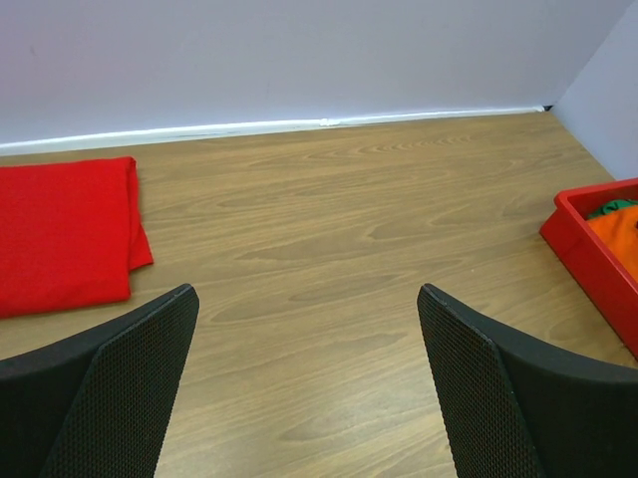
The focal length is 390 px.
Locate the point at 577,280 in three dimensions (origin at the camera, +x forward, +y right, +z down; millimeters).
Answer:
(578, 383, 55)

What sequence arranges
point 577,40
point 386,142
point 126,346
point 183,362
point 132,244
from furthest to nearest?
1. point 577,40
2. point 386,142
3. point 132,244
4. point 183,362
5. point 126,346

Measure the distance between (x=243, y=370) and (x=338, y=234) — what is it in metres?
0.227

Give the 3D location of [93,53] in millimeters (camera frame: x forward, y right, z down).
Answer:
(499, -296, -247)

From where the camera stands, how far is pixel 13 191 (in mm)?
470

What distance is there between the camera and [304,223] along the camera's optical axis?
55.5cm

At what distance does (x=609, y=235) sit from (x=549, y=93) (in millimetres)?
433

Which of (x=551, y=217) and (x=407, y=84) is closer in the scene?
(x=551, y=217)

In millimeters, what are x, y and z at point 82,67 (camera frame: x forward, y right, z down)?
(509, -316, -233)

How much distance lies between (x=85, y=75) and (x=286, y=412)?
503 mm

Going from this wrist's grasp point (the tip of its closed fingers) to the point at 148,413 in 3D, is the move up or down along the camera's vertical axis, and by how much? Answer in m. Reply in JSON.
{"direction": "down", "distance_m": 0.029}

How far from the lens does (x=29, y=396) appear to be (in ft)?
0.215

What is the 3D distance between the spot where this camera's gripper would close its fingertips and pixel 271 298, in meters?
0.338

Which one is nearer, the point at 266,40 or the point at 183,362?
the point at 183,362

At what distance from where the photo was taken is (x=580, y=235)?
0.547 metres

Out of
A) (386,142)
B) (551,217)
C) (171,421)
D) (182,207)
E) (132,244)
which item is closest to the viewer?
(171,421)

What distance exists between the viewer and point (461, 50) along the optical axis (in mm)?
679

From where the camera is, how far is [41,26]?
459 mm

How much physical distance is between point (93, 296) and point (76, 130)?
0.296 meters

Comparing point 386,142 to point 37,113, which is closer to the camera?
point 37,113

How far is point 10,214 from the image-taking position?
45.1cm

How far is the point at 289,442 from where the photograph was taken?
1.282ft

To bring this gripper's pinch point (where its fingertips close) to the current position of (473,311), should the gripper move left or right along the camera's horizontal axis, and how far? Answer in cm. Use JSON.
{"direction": "right", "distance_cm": 5.0}

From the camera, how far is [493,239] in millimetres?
601

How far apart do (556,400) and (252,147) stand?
0.610 metres

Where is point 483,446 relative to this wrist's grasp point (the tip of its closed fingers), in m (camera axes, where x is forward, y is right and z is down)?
(-0.059, 0.044, 0.029)

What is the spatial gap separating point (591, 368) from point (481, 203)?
0.620m
